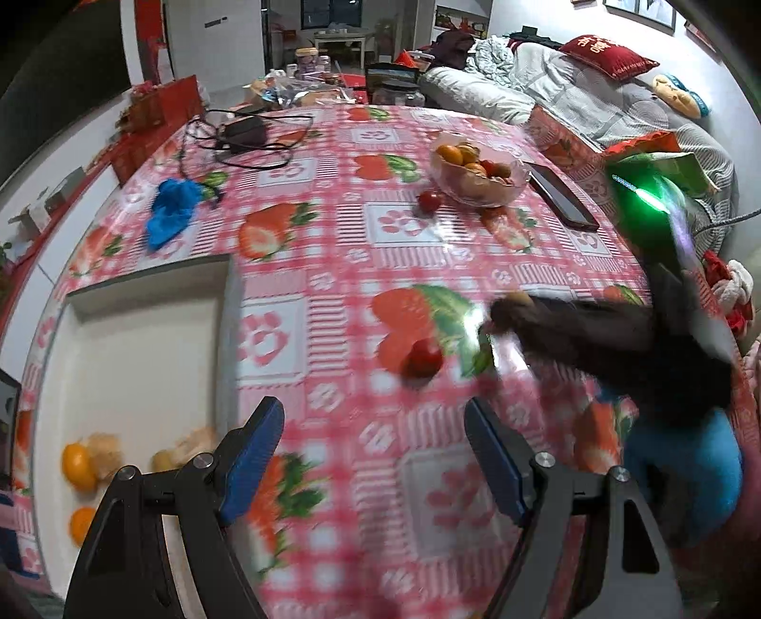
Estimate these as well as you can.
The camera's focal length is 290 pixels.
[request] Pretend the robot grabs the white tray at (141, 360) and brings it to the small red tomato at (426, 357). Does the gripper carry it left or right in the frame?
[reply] Right
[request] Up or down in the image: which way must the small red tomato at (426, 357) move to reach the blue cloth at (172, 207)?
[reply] Up
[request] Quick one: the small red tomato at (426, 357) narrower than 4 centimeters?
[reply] Yes
